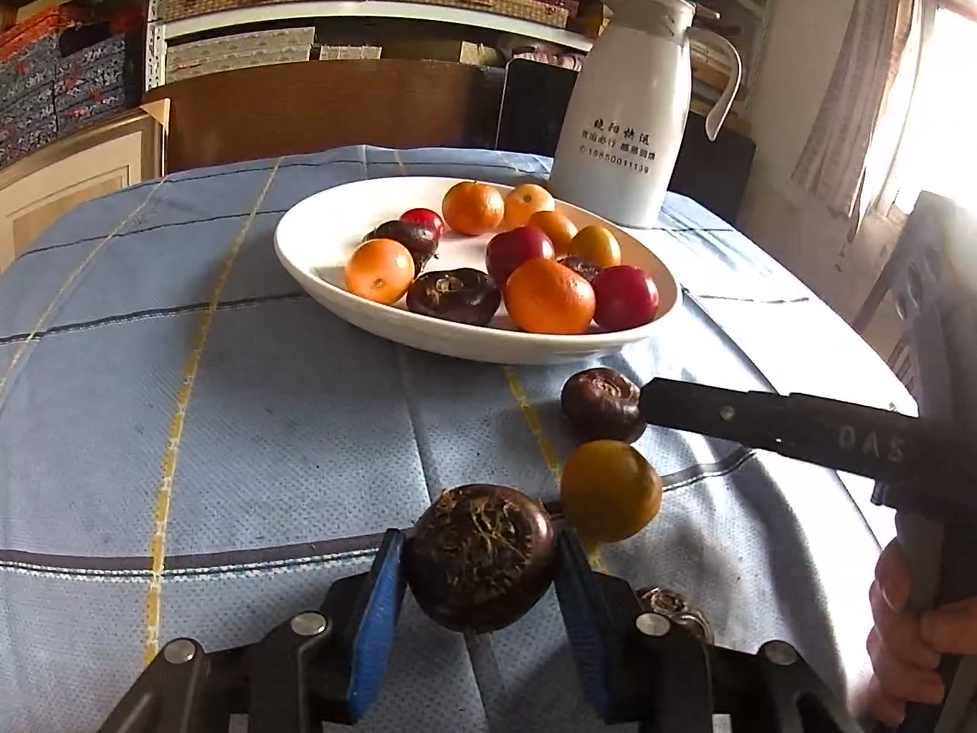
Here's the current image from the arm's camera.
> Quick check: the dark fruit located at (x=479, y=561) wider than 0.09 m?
no
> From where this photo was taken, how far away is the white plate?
0.251 m.
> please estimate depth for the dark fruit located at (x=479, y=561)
Roughly 0.106 m from the viewpoint.
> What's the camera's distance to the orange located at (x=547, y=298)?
I'd estimate 0.195 m.
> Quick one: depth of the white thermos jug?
Approximately 0.349 m.
